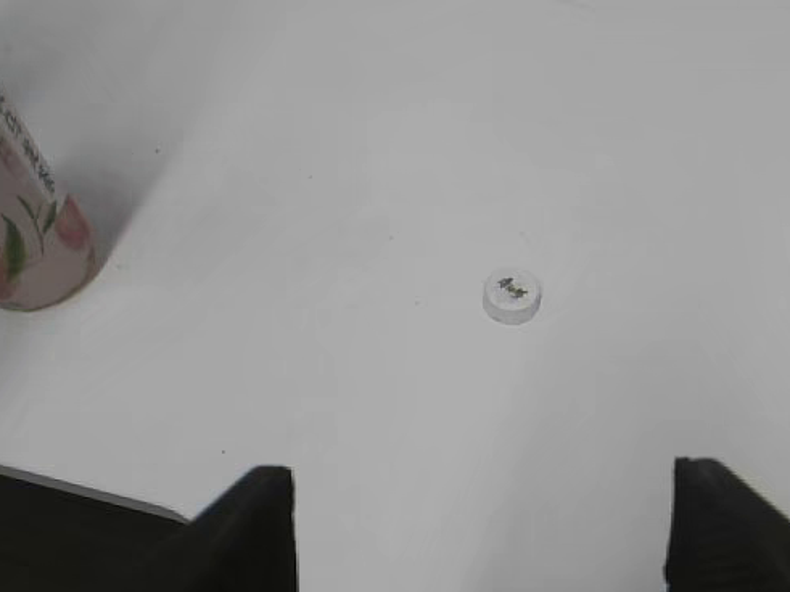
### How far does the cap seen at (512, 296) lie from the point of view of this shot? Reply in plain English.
Roughly 42.6 cm from the viewpoint.

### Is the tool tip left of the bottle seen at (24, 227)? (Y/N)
N

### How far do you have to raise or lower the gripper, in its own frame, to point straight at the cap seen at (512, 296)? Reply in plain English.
The gripper's vertical error to the cap seen at (512, 296), expressed in its own frame, is 7.4 cm down.

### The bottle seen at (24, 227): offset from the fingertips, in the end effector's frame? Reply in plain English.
Go 21.3 cm to the left, 2.7 cm down and 27.2 cm forward.

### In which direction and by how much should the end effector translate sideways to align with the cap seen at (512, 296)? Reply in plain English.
Something like 1.8 cm to the right.

